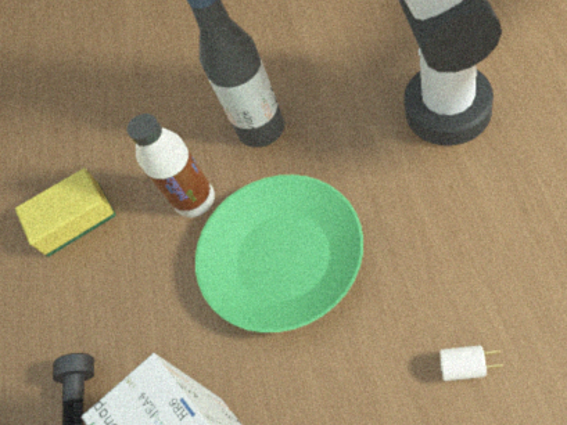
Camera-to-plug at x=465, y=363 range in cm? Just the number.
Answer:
57
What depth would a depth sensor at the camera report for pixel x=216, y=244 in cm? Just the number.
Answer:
70
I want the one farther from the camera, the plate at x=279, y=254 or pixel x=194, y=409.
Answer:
plate at x=279, y=254
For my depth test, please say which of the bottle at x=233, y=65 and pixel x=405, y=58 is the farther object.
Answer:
pixel x=405, y=58
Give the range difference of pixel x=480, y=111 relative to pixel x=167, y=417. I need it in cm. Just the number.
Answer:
21
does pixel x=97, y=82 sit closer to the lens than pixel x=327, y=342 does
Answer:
No.
